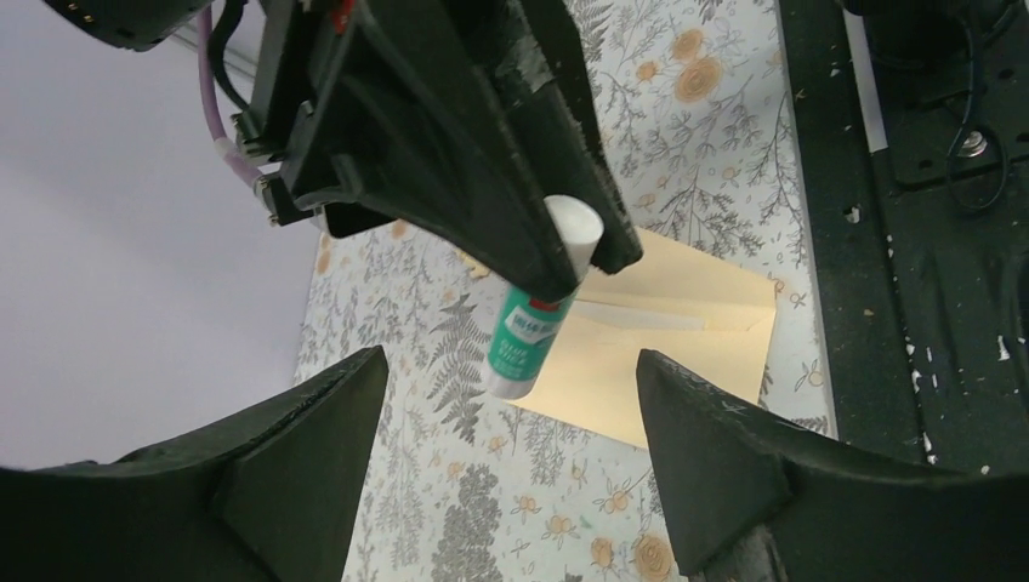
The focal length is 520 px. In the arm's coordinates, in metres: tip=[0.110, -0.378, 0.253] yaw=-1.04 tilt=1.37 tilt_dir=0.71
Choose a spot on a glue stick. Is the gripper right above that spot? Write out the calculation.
Glue stick: at (530, 315)
Spot straight below the gripper: (533, 370)
Offset right in the picture ≈ 0.010 m
Offset up in the picture ≈ 0.011 m
Picture right, in the arm's axes = (cos(yaw), sin(yaw)) = (cos(-1.04), sin(-1.04)) = (0.506, -0.862)
Picture up, in the arm's axes = (-sin(yaw), cos(yaw)) = (0.862, 0.506)
Move = offset right × picture right + offset up × picture up = 0.010 × (0.506, -0.862) + 0.011 × (0.862, 0.506) = (0.015, -0.003) m
Target = tip + move = (0.110, -0.378) + (0.015, -0.003) = (0.125, -0.381) m
Distance to move = √(0.015² + (-0.003)²) = 0.015 m
Lined up (within 0.02 m)? 0.015 < 0.02, so yes
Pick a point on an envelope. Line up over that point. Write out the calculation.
Envelope: at (683, 306)
Spot straight below the gripper: (533, 370)
Offset right in the picture ≈ -0.045 m, ignoring height (the point only appears right of the landing spot because of the viewpoint)
Offset up in the picture ≈ 0.105 m
Picture right, in the arm's axes = (cos(yaw), sin(yaw)) = (cos(-1.04), sin(-1.04)) = (0.506, -0.862)
Picture up, in the arm's axes = (-sin(yaw), cos(yaw)) = (0.862, 0.506)
Move = offset right × picture right + offset up × picture up = -0.045 × (0.506, -0.862) + 0.105 × (0.862, 0.506) = (0.068, 0.092) m
Target = tip + move = (0.110, -0.378) + (0.068, 0.092) = (0.178, -0.286) m
Distance to move = √(0.068² + 0.092²) = 0.114 m
Already lined up (within 0.02 m)? 0.114 ≥ 0.02, so no
